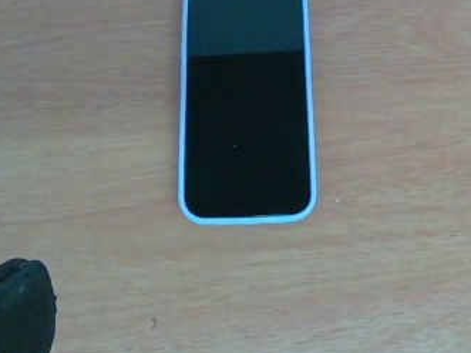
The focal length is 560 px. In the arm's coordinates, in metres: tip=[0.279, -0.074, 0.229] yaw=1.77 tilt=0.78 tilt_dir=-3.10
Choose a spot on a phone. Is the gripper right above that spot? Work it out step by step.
Phone: pixel (249, 100)
Where the gripper would land: (253, 283)
Gap right in the picture ≈ -0.007 m
Gap up in the picture ≈ 0.101 m
Picture right, in the arm's axes = (cos(yaw), sin(yaw)) = (cos(1.77), sin(1.77)) = (-0.198, 0.980)
Picture up, in the arm's axes = (-sin(yaw), cos(yaw)) = (-0.980, -0.198)
Move = gap right × picture right + gap up × picture up = -0.007 × (-0.198, 0.980) + 0.101 × (-0.980, -0.198) = (-0.098, -0.027) m
Target = tip + move = (0.279, -0.074) + (-0.098, -0.027) = (0.181, -0.101) m
Length of the move = √((-0.098)² + (-0.027)²) = 0.102 m
Lined up (within 0.02 m)? 0.102 ≥ 0.02, so no
